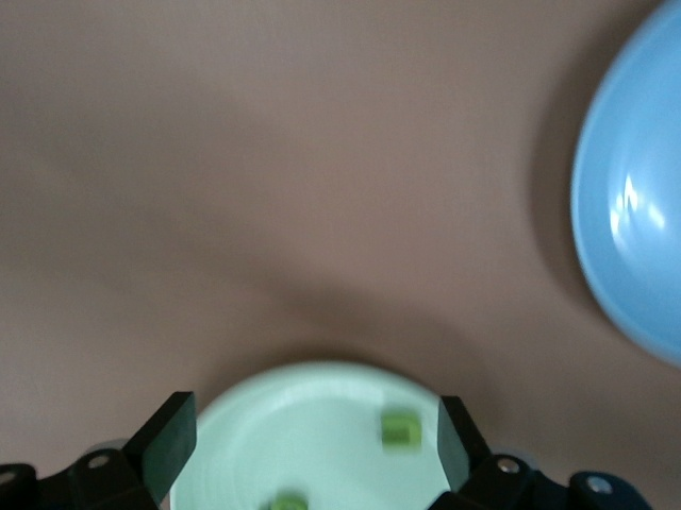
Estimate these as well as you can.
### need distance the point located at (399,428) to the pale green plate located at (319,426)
48mm.

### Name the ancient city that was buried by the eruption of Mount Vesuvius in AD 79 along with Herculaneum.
The city was Pompeii.

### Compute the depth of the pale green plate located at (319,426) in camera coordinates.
247mm.

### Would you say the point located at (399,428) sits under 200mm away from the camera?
No.

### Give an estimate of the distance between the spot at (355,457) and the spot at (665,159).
238mm.

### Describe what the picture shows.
Two black gripper fingers reach in from the bottom edge around a pale green dish with two small green pieces in it, while part of a glossy blue dish sits at the right on a plain brownish surface.

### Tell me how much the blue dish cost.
I can't tell what the blue dish cost from a photo.

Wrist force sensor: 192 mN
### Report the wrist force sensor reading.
The wrist force sensor reads 192 mN.

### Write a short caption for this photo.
A robot gripper hovers over a pale green dish holding small green pieces, with a shiny blue dish nearby.

